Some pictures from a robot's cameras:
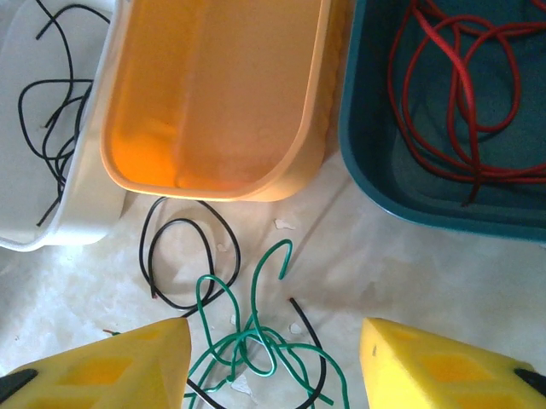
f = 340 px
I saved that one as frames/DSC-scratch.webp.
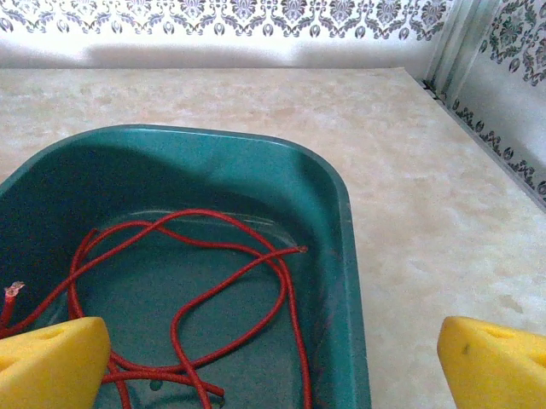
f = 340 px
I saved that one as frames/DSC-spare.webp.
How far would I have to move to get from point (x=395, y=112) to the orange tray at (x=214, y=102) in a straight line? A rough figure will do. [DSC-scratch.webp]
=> 15cm
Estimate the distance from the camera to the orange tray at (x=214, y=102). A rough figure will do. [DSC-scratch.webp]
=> 29cm
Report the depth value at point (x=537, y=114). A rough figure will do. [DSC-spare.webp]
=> 35cm
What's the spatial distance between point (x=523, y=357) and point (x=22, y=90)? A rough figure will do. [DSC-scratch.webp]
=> 47cm
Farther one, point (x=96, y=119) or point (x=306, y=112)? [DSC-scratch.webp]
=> Point (x=96, y=119)
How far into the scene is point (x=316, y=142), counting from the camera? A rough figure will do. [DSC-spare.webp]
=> 32cm
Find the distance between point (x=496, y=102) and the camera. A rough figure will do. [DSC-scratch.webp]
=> 20cm
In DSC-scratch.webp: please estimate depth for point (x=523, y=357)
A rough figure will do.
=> 17cm
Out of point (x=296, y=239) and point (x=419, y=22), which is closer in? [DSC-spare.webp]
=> Point (x=296, y=239)
